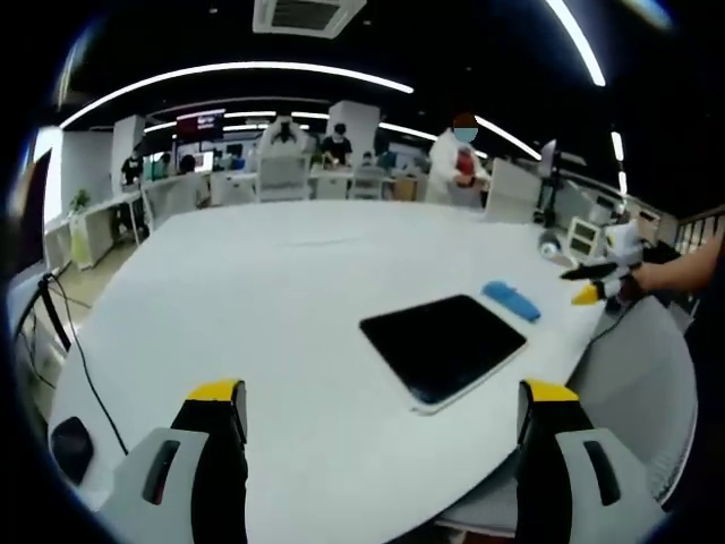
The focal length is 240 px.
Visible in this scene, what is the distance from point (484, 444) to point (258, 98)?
6119mm

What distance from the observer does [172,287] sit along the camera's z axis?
347mm

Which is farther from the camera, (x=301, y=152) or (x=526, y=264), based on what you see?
(x=301, y=152)

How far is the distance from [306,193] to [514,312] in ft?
6.98

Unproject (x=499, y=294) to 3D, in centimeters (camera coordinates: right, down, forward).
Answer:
(25.1, 3.6, 44.1)

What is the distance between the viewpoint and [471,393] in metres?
0.24

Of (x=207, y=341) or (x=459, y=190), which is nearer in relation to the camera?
(x=207, y=341)

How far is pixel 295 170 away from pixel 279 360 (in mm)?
2083

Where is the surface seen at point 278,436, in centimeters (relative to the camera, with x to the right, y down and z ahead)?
(-8.9, 14.8, 17.2)

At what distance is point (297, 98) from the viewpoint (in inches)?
163.30

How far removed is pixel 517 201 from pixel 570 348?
1.31 metres

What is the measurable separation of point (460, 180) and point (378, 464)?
1.71m

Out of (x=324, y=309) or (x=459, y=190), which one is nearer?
(x=324, y=309)

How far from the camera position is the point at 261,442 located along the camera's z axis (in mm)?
162

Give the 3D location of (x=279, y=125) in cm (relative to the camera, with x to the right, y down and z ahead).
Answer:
(-97.1, -153.2, 194.9)

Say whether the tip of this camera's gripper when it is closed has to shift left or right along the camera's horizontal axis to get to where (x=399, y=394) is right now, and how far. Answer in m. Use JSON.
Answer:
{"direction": "right", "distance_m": 0.029}

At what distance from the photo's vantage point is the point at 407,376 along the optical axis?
0.848 feet

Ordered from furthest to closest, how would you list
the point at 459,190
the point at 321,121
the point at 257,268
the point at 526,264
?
1. the point at 321,121
2. the point at 459,190
3. the point at 526,264
4. the point at 257,268

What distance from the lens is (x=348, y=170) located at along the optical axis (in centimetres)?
344.4

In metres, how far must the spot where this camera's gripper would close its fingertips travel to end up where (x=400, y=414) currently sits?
0.13

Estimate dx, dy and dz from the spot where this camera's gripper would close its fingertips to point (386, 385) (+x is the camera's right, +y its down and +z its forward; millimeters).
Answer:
(16, 71, 124)

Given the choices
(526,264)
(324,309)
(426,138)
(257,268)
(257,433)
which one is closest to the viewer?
(257,433)

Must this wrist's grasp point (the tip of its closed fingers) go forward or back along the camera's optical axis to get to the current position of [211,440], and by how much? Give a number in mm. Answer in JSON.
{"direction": "back", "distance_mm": 72}

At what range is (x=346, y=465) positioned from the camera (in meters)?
0.16

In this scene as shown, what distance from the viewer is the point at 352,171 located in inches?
129.50

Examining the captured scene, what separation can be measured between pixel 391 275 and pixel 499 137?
246.70 inches

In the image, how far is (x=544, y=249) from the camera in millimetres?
809
